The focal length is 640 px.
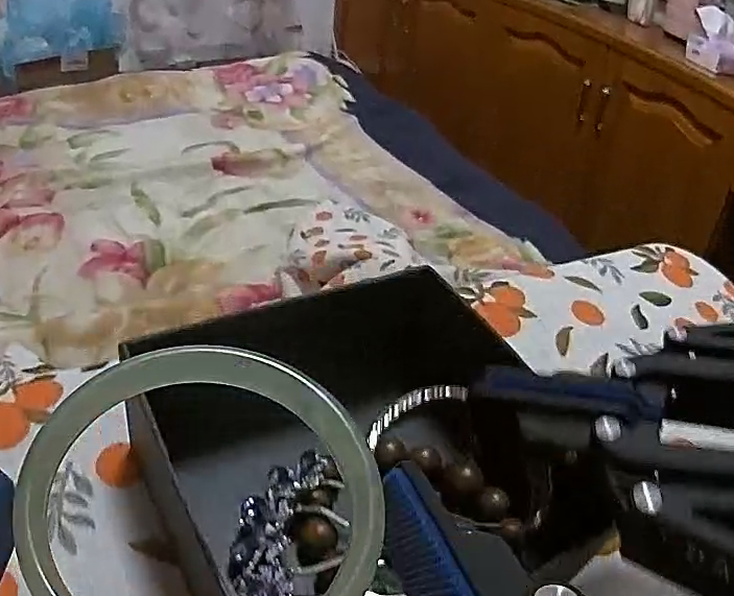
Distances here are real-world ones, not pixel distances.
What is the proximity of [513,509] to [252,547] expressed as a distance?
9.6cm

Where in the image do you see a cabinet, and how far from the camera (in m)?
(547, 110), 1.539 m

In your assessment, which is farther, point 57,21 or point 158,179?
point 57,21

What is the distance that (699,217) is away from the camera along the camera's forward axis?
1260 millimetres

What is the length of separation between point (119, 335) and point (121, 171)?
16.63 inches

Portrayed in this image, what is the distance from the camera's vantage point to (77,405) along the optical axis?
11.6cm

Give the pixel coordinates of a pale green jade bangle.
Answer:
(44, 544)

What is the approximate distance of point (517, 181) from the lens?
169.8 cm

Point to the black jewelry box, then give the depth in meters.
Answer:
(396, 319), 0.260 meters

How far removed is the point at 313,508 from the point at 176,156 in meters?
0.936

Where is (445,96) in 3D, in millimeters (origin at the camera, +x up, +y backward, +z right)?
(590, -1847, 252)

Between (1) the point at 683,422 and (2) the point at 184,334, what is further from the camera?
(2) the point at 184,334

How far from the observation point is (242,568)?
0.637 feet

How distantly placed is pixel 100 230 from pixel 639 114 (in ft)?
3.784

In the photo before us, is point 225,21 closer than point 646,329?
No

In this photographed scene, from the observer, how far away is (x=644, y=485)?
0.142m

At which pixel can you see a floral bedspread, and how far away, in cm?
(36, 216), 83.4 cm

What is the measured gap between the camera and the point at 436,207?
1012 mm

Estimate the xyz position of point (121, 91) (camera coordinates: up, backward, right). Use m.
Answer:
(0.427, -1.189, -0.481)

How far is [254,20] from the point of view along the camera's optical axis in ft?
6.445

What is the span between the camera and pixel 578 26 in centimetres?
138.5
